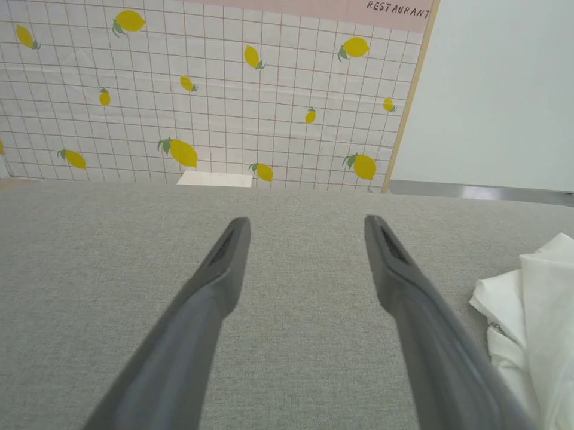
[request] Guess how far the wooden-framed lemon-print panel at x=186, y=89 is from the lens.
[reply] 84.5 cm
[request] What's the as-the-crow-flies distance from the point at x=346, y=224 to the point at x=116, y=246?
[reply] 27.9 cm
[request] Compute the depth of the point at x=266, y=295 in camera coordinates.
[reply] 28.9 cm
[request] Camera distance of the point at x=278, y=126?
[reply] 91.5 cm
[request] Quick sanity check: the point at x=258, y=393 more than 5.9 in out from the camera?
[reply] yes
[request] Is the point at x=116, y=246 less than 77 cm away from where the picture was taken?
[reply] yes
